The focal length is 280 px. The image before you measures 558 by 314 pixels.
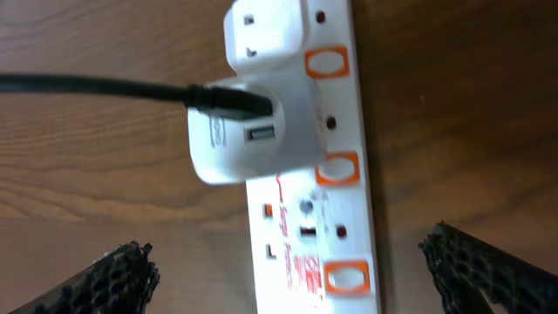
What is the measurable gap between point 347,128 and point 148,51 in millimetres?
179

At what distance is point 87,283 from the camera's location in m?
0.071

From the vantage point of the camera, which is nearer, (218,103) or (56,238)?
(218,103)

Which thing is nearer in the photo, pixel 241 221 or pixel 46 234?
pixel 241 221

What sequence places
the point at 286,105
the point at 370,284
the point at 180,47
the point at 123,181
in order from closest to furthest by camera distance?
the point at 286,105, the point at 370,284, the point at 180,47, the point at 123,181

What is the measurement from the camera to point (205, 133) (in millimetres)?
134

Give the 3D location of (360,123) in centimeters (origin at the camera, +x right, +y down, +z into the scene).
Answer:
(4.3, -1.6, 14.5)

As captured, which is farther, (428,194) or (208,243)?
(208,243)

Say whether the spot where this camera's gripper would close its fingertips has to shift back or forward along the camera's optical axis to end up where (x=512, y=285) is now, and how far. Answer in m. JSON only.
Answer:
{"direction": "back", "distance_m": 0.034}

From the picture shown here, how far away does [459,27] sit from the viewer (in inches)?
5.59

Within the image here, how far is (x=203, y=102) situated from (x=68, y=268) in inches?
11.40

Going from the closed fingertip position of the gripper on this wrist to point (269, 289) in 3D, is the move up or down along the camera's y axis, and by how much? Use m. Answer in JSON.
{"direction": "down", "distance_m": 0.040}

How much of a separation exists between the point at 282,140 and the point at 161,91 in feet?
0.169

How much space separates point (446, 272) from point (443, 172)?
0.081 m

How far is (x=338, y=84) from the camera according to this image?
0.144 metres

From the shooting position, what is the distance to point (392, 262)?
0.154m

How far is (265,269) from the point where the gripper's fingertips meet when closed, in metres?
0.071

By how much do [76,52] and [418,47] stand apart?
0.975 ft

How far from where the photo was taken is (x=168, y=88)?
0.085 m

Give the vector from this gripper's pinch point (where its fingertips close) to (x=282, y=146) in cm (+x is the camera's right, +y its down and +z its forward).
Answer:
(0.3, -3.8, 2.4)

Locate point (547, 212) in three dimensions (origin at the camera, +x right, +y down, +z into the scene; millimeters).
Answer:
(124, 26, 128)

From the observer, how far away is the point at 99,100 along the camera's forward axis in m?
0.255

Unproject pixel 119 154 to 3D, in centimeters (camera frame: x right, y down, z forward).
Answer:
(-13.6, -0.1, 24.4)

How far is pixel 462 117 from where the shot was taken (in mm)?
141

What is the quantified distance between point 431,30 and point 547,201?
98 mm

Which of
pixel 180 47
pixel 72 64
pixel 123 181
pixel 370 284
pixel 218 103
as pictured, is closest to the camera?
pixel 218 103

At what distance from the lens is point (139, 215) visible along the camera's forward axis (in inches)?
9.23
